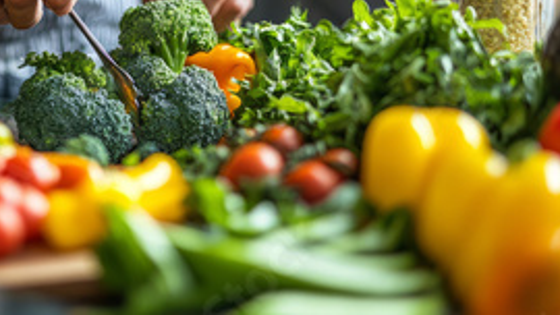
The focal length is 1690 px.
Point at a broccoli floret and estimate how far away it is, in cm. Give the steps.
Pixel: (69, 115)
Opposite edges: (11, 102), (131, 129)
Apparent span = √((131 - 11)² + (129 - 102)²) = 123 px
Actual span ≈ 9.9 cm
Depth = focal length × actual span / apparent span = 1690 × 9.9 / 123 = 136.0 cm
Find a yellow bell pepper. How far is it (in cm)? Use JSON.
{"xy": [519, 222], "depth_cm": 102.2}
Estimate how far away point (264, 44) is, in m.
1.477
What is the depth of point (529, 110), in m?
1.256
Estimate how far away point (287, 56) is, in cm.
146.3
